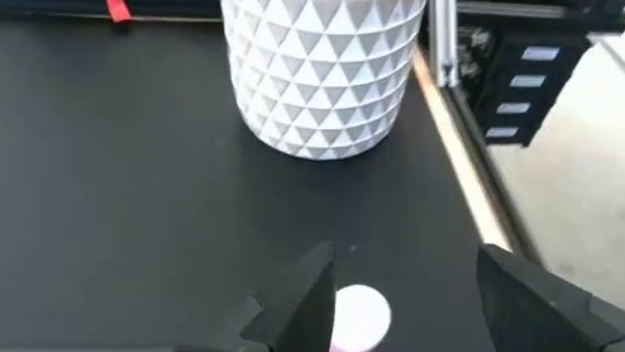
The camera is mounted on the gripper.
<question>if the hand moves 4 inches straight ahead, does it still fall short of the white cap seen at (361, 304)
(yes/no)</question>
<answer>no</answer>
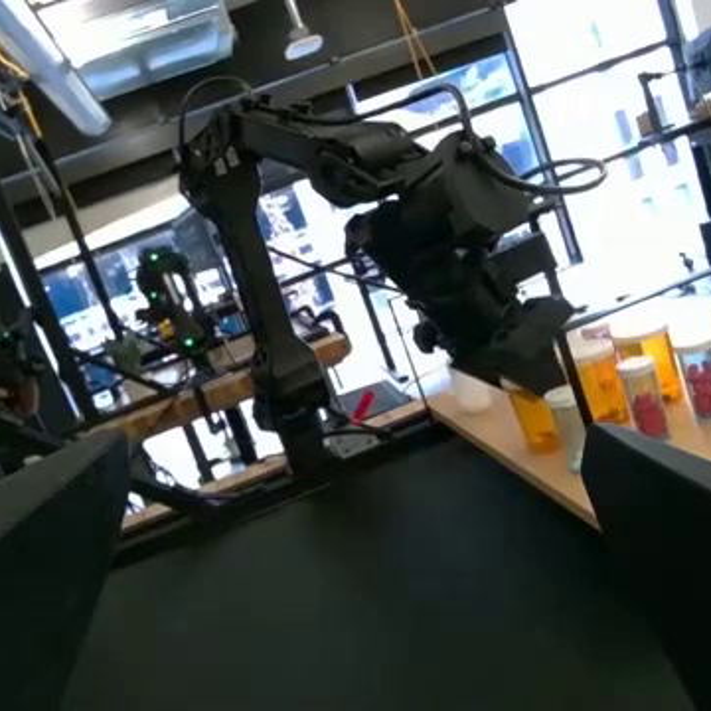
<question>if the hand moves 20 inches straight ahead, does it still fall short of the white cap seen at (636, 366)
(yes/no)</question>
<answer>no</answer>
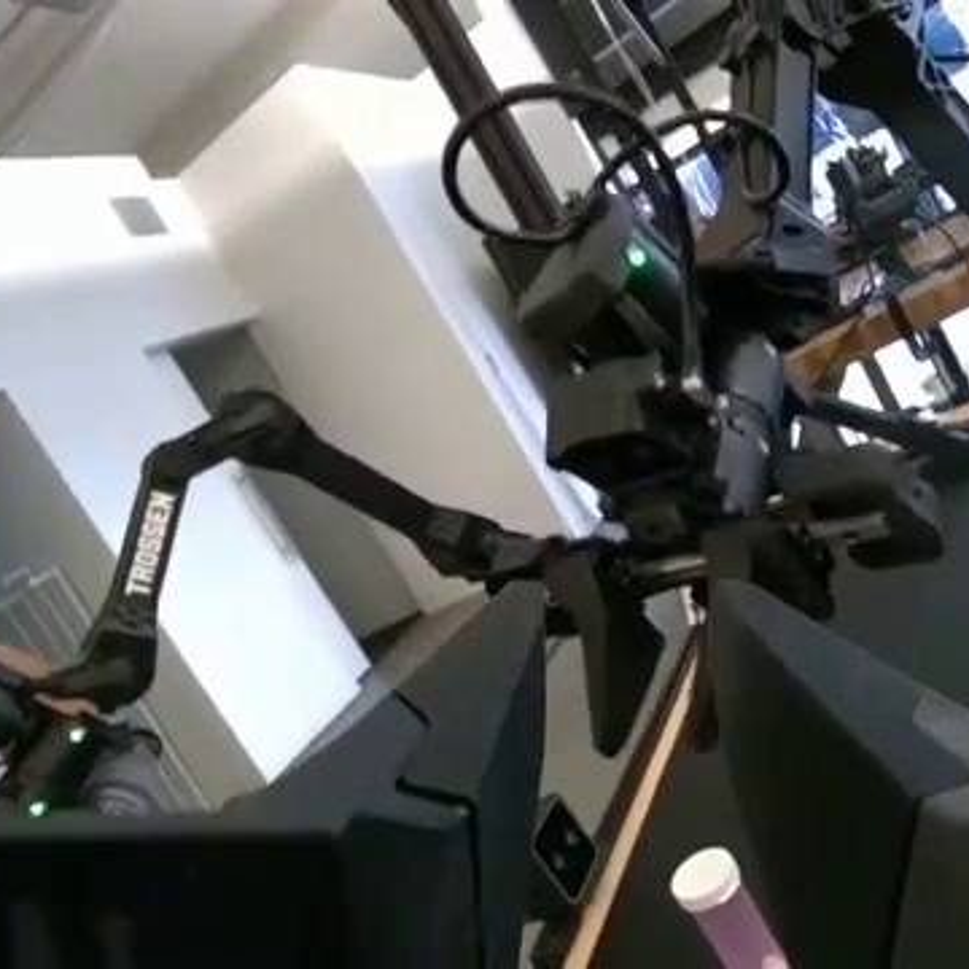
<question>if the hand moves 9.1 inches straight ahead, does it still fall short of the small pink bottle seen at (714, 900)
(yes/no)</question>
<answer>no</answer>
